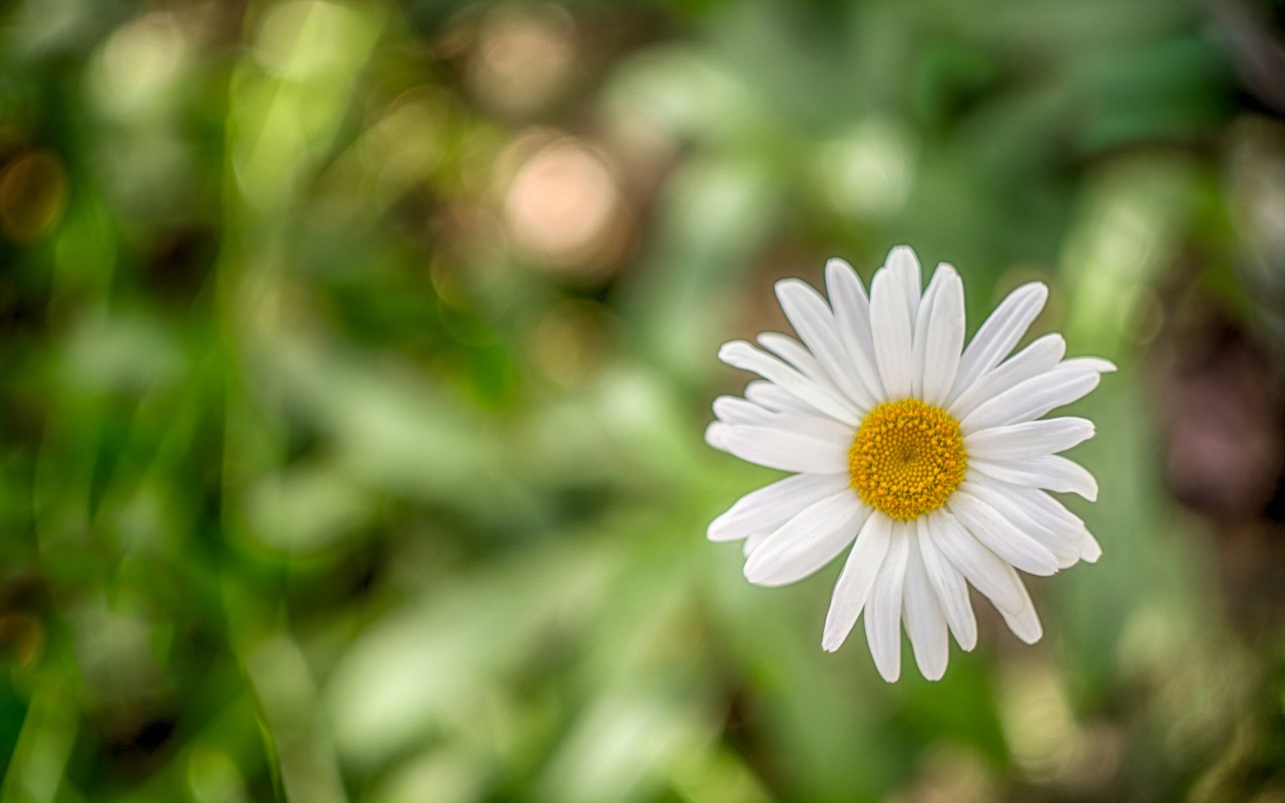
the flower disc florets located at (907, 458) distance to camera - 5.5 in
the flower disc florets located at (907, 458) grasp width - 0.6 in
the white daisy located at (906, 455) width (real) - 2.0 in
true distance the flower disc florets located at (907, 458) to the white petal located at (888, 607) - 0.8 in
